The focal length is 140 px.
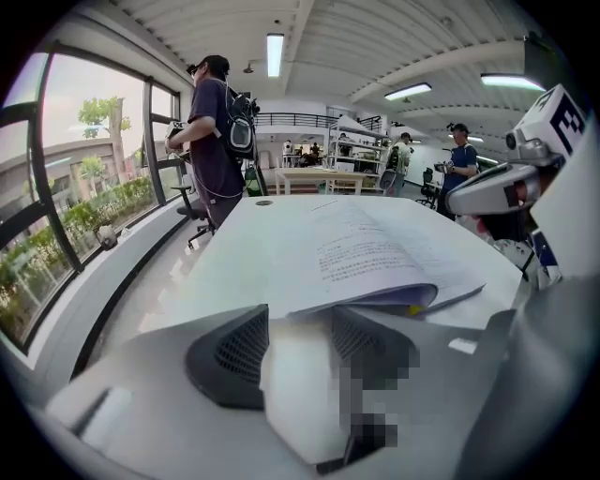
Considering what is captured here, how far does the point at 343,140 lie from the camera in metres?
3.34

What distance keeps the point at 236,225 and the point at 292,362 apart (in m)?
0.29

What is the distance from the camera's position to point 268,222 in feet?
1.05

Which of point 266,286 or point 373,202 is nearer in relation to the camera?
point 266,286

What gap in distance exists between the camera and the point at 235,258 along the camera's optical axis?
8.24 inches

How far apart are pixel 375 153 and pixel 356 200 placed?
4608mm

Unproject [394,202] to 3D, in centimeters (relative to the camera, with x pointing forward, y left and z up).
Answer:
(53.7, -41.7, 15.3)

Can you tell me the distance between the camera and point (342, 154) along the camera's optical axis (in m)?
3.53

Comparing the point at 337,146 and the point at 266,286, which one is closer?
the point at 266,286

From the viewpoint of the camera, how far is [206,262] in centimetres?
19.6

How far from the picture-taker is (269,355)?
9.6 centimetres

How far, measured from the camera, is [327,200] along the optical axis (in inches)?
19.23

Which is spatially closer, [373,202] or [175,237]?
[373,202]

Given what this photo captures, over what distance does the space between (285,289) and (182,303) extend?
5.01 inches

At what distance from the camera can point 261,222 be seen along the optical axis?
1.053 ft

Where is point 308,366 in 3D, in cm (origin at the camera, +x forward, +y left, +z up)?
(8.9, -0.8, -10.3)

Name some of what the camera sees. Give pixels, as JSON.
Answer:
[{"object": "book", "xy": [375, 252]}]

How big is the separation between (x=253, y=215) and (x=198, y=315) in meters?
0.28
